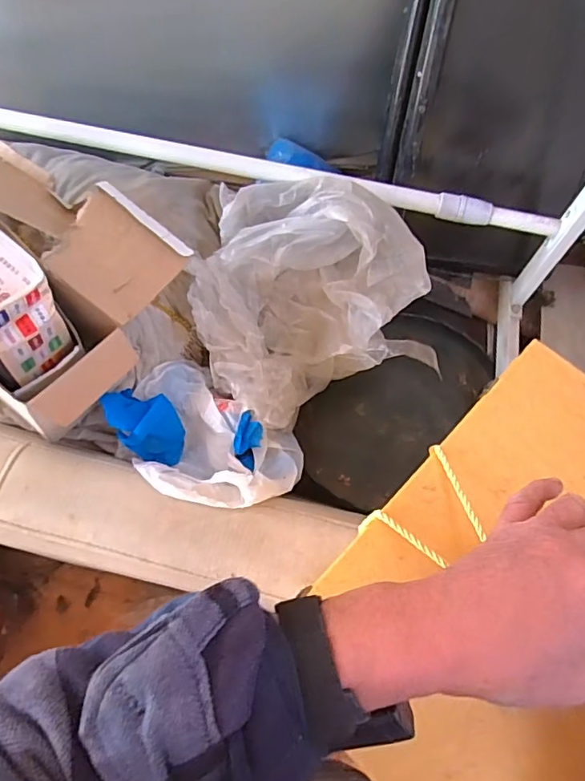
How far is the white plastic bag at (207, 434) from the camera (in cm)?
74.9
